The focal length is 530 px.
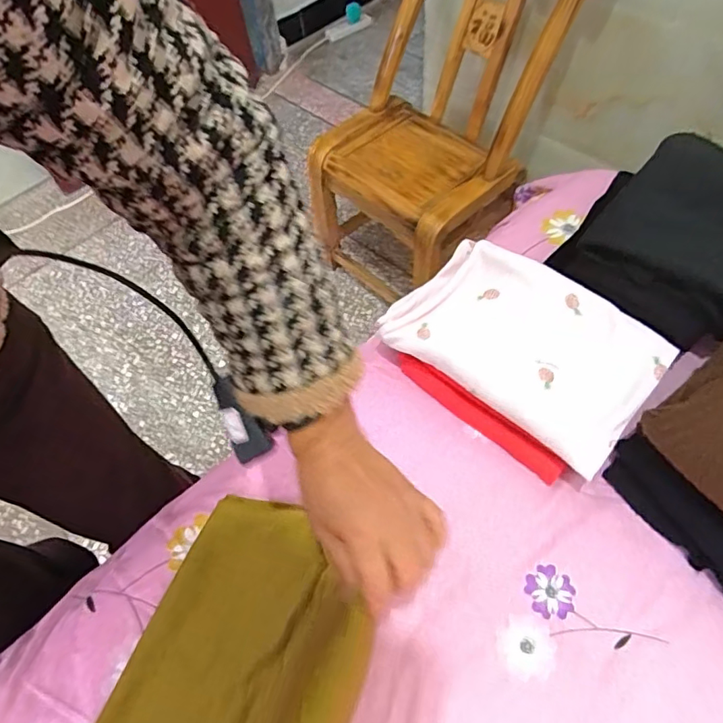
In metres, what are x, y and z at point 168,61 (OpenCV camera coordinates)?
(-0.087, -0.135, 0.240)

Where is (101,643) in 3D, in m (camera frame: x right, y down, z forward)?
(-0.246, 0.266, 0.504)

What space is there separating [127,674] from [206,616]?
0.078 meters

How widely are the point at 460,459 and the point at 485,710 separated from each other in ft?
0.734

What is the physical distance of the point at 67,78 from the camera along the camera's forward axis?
0.213 meters

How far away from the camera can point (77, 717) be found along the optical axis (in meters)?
0.471

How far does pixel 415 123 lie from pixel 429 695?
108.2 cm

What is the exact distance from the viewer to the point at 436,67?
1.218 m

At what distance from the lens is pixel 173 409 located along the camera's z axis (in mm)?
1240

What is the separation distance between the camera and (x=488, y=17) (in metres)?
0.987

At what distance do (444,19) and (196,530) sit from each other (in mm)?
1097

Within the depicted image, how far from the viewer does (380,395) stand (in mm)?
625

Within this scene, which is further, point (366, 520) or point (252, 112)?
point (366, 520)

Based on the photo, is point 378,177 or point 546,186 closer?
point 546,186

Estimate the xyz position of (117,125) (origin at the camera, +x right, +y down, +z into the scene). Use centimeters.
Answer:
(-10.8, -10.4, 23.6)

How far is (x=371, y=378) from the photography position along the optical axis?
0.636m

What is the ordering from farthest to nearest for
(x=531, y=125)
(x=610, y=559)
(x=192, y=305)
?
(x=192, y=305) → (x=531, y=125) → (x=610, y=559)

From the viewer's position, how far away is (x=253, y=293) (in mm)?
331

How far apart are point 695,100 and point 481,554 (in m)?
0.921

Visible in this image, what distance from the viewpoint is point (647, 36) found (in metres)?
0.891

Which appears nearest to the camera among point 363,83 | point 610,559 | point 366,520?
point 366,520

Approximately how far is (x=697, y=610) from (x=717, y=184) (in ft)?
1.437
